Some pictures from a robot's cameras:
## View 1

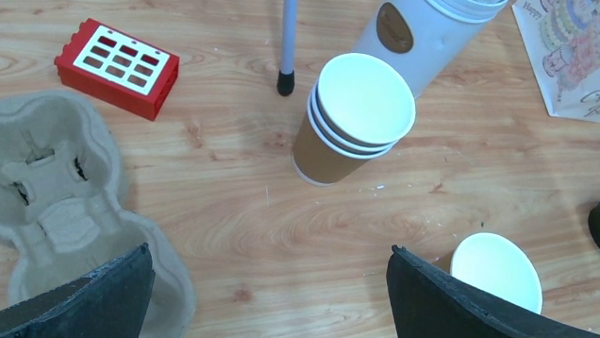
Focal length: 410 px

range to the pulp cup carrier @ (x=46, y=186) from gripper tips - 254 mm
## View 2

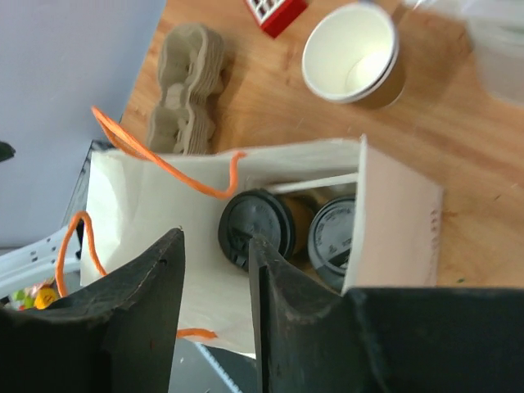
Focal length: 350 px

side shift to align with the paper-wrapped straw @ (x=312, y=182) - 88 mm right
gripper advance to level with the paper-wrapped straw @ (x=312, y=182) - 154 mm
